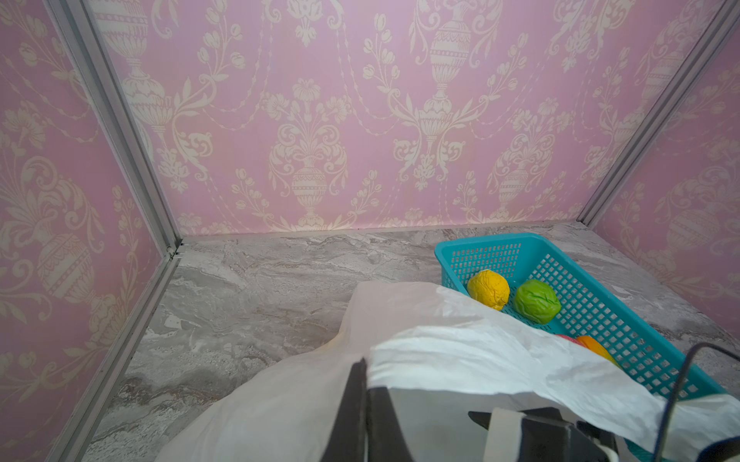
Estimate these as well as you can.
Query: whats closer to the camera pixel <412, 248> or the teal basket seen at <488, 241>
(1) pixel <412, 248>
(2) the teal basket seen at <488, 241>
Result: (2) the teal basket seen at <488, 241>
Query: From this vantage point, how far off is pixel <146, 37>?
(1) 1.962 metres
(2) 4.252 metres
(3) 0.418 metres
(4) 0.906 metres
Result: (3) 0.418 metres
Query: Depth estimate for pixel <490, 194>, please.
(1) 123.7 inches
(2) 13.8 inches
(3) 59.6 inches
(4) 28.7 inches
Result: (4) 28.7 inches
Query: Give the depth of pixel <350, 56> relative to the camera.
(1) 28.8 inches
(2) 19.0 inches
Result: (2) 19.0 inches
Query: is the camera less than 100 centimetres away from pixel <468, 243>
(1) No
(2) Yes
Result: (2) Yes
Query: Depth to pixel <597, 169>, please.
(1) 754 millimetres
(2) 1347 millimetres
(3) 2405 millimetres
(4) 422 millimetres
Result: (1) 754 millimetres
